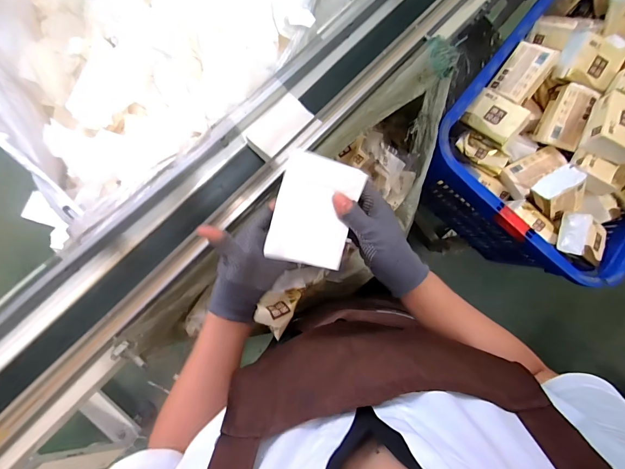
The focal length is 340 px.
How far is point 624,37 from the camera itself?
29.19 inches

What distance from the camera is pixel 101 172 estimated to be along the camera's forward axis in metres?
0.963

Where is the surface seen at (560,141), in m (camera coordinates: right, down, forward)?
(0.552, -0.206, 0.735)

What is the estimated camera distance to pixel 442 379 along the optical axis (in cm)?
27.5

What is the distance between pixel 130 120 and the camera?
94.9 centimetres

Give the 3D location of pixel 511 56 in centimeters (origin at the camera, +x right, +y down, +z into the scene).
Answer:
(43.1, -38.2, 72.0)

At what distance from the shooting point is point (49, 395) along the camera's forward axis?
50.0 cm

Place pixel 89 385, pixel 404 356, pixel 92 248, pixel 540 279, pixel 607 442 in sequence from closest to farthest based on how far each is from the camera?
pixel 607 442 → pixel 404 356 → pixel 92 248 → pixel 89 385 → pixel 540 279

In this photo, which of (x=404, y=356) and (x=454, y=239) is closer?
(x=404, y=356)

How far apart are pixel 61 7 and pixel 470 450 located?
1511 millimetres

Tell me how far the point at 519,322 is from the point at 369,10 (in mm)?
1736

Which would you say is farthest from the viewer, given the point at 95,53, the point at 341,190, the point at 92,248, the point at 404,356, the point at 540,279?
the point at 540,279

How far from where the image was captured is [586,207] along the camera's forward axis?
27.36 inches

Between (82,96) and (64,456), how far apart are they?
973mm

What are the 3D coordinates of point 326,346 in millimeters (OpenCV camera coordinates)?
(14, 108, 325)

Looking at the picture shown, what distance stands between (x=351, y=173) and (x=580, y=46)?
0.642 metres

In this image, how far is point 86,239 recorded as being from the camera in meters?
0.525

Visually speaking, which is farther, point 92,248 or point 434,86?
point 434,86

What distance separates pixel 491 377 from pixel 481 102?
656mm

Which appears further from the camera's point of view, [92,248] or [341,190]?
[92,248]

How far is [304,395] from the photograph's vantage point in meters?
0.280

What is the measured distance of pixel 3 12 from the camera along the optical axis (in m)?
0.966

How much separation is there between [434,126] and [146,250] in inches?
24.12
